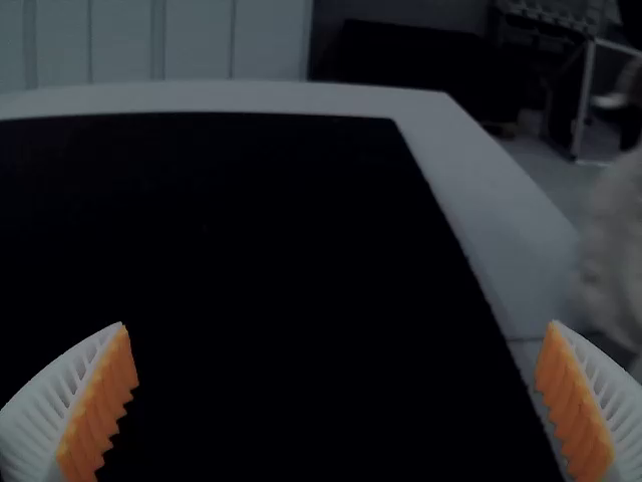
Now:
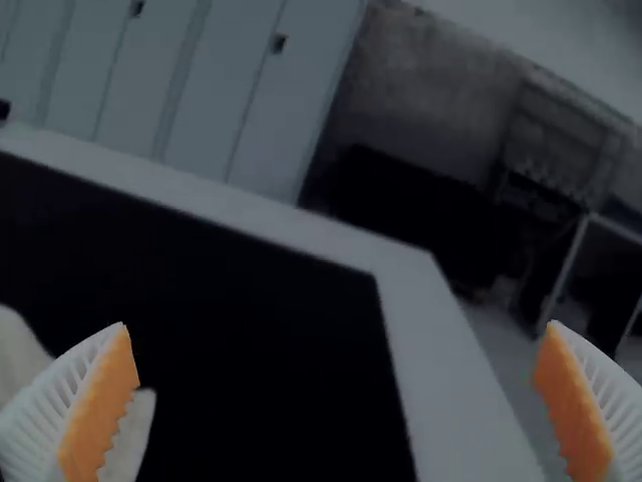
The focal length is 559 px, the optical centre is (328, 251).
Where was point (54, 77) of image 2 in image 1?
[36, 41]
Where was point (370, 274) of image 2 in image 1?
[392, 122]
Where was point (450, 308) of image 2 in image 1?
[481, 139]
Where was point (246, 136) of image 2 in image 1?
[240, 33]
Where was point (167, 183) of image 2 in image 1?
[167, 90]
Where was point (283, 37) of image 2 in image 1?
out of view
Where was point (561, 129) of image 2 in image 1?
out of view
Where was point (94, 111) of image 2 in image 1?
[84, 57]
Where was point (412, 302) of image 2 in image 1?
[441, 140]
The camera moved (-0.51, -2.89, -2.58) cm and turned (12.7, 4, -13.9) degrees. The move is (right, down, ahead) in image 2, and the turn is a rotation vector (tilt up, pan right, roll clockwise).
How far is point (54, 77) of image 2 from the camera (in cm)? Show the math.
Same point in image 1: (36, 41)
Lens distortion: too large to triangulate
Depth ≈ 305.8 cm
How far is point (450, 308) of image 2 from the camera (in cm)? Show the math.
Same point in image 1: (481, 139)
Lens distortion: too large to triangulate
Depth ≈ 95.6 cm
